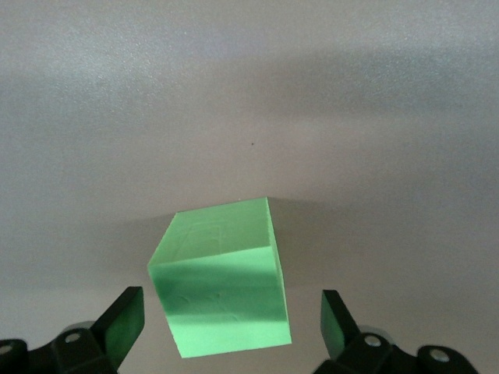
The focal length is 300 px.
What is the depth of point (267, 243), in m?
0.141
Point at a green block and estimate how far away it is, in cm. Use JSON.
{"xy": [215, 272], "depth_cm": 14.4}
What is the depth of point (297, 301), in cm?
22.1
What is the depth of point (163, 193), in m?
0.193
